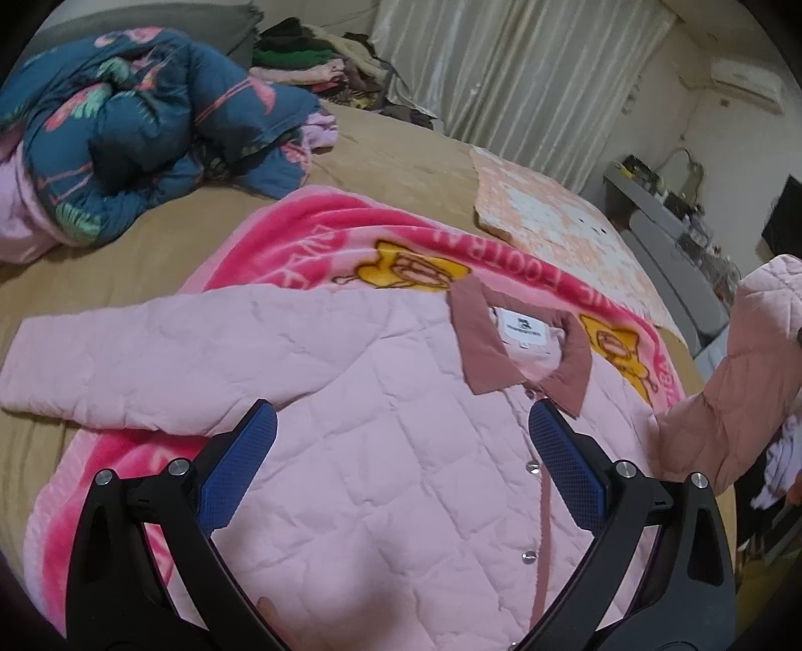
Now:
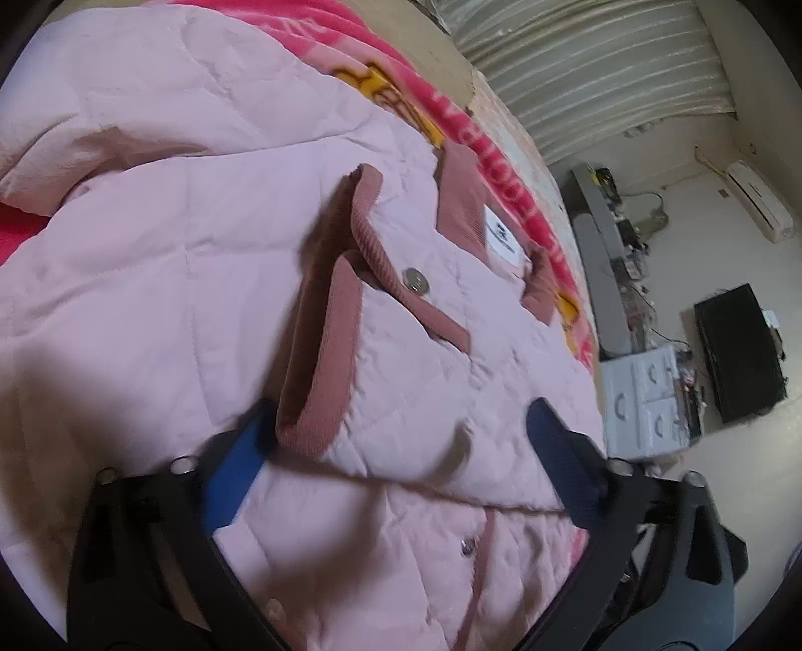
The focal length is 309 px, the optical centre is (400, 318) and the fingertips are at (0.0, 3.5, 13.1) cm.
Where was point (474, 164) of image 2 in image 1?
[478, 285]
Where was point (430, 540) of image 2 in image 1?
[489, 552]
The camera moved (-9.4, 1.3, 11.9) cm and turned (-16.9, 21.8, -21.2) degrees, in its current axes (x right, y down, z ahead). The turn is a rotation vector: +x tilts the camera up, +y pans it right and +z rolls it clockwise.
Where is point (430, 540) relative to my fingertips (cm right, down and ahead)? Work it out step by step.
Match in image 1: (489, 552)
Lens distortion: noticeable, but triangulation still works here
With the camera's turn undone = (489, 552) rotated by (16.9, -21.8, 21.2) degrees = (304, 428)
Parallax in x = 304 - 430 = -126 px
Pixels from centre = 304 - 400 = -96 px
Depth = (focal length * move right - pixels from centre * move ahead) / parallax = (309 * (-9.4) - (-96) * 11.9) / (-126) = (-2904.6 - (-1142.4)) / (-126) = -1762.2 / (-126) = 14.0 cm
Right of the camera: about 1.7 cm
Down from the camera: about 12.5 cm
From the fingertips = (right, down, depth) - fingertips = (1.7, 12.5, 14.0) - (0.0, 3.5, 13.1) = (1.7, 9.0, 0.9) cm
Would closing now pinch that exact spot? no
